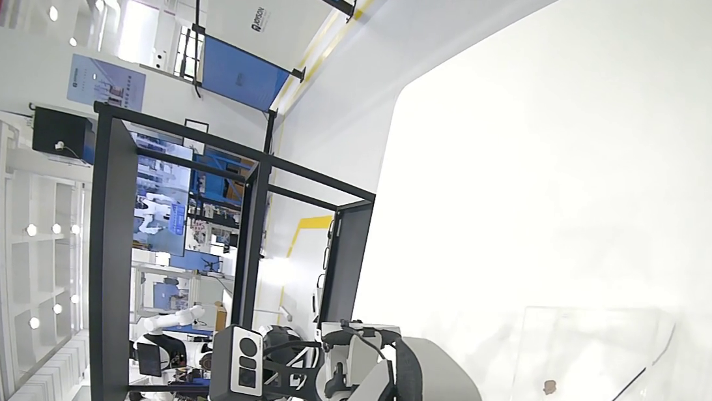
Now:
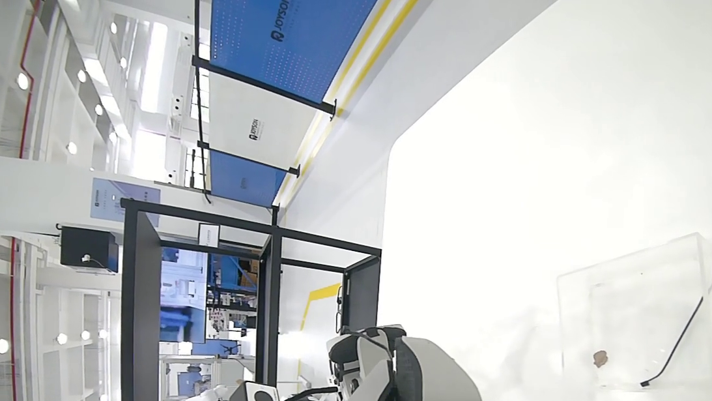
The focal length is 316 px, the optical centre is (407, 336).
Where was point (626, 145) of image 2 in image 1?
[630, 182]
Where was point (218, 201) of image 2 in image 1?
[209, 96]
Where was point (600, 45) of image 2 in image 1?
[637, 55]
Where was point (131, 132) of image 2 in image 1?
[121, 2]
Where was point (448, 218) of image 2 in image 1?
[442, 197]
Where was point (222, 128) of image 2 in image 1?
[222, 12]
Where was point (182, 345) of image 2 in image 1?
[160, 254]
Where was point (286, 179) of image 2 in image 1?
[288, 82]
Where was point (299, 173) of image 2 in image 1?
[303, 77]
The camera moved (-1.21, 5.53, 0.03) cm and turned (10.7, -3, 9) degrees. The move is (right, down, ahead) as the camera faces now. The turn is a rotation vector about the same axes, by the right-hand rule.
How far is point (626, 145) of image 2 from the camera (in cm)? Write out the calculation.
Same point in image 1: (630, 182)
Lens distortion: too large to triangulate
Estimated depth: about 24.2 cm
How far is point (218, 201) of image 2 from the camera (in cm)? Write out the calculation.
Same point in image 1: (209, 96)
Lens distortion: too large to triangulate
Estimated depth: about 457.5 cm
